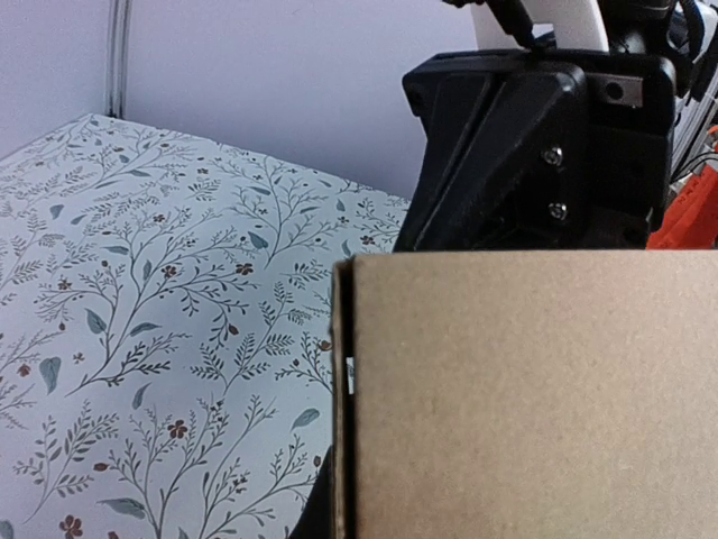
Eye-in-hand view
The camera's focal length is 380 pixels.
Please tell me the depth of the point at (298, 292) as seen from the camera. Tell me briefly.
About 0.367 m.

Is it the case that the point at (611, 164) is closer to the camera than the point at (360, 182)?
yep

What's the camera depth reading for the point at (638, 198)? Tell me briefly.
About 0.108 m.

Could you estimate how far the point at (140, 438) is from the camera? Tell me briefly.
0.214 m or so.

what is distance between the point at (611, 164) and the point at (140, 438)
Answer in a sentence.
I get 0.300 m.

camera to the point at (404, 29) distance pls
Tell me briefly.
Roughly 0.486 m from the viewpoint.

